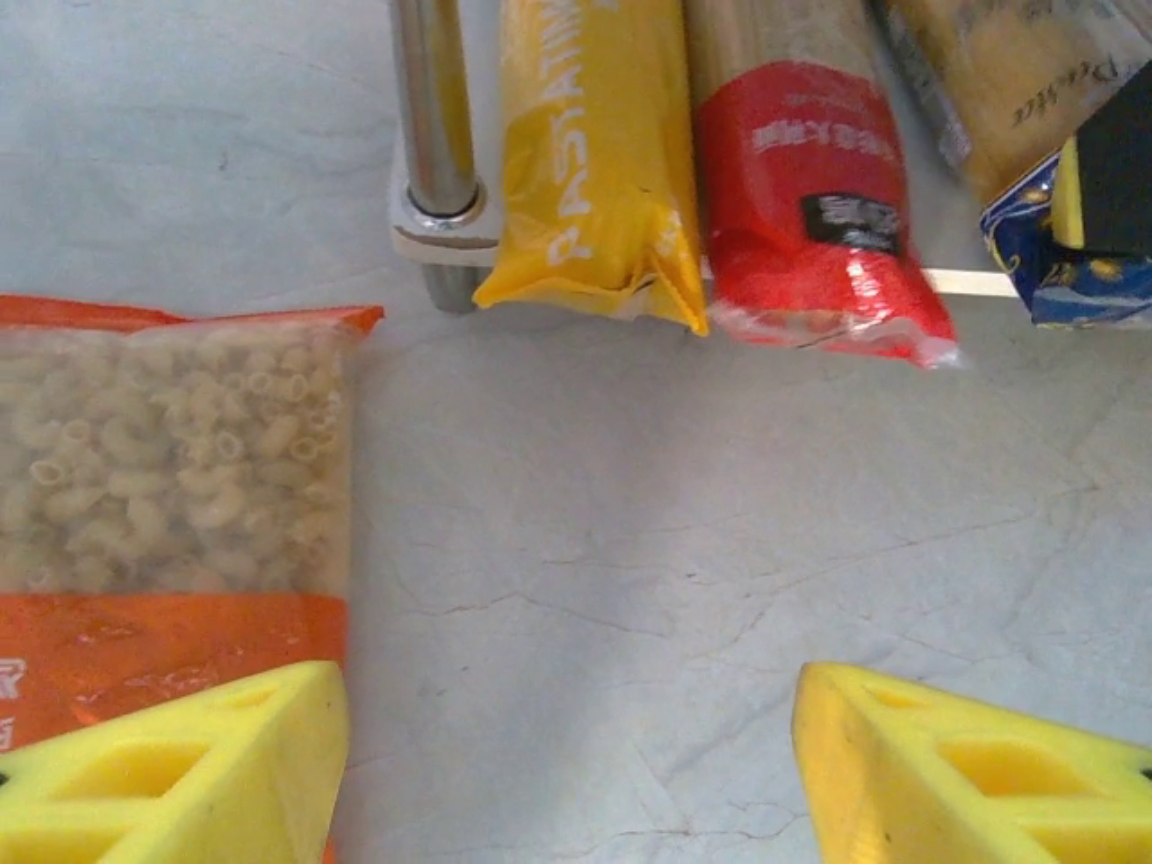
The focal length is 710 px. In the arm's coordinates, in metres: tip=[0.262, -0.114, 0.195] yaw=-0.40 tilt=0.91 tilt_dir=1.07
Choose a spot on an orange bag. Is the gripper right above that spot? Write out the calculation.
Orange bag: pixel (161, 467)
Where the gripper would land: (510, 745)
Gap right in the picture ≈ -0.121 m
Gap up in the picture ≈ 0.085 m
Picture right, in the arm's axes = (cos(yaw), sin(yaw)) = (cos(-0.40), sin(-0.40)) = (0.921, -0.389)
Picture up, in the arm's axes = (-sin(yaw), cos(yaw)) = (0.389, 0.921)
Move = gap right × picture right + gap up × picture up = -0.121 × (0.921, -0.389) + 0.085 × (0.389, 0.921) = (-0.078, 0.125) m
Target = tip + move = (0.262, -0.114) + (-0.078, 0.125) = (0.184, 0.011) m
Length of the move = √((-0.078)² + 0.125²) = 0.147 m
Lined up (within 0.02 m)? 0.147 ≥ 0.02, so no
